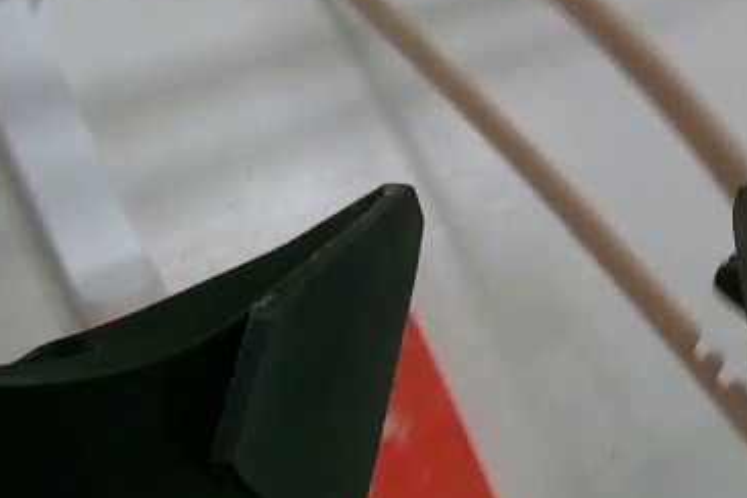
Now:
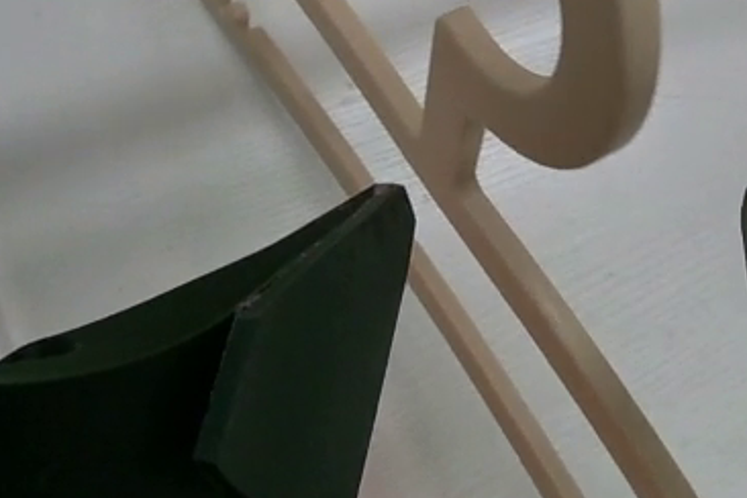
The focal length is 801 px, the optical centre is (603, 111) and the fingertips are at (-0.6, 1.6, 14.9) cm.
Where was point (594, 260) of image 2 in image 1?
[607, 189]
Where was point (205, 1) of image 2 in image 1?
out of view
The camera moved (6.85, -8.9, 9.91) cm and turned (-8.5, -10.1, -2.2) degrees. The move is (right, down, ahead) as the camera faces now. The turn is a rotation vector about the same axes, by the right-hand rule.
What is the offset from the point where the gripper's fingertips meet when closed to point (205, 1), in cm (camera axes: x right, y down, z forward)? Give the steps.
Match in image 1: out of view, so can't triangulate
Estimated depth ≈ 33.6 cm
Right of the camera ≈ -16.9 cm
Down from the camera ≈ -4.7 cm
Offset = (right, down, depth) - fingertips = (-16.9, -4.7, 33.6) - (-0.6, 1.6, 14.9) = (-16.3, -6.3, 18.7) cm
Between the fingers? no
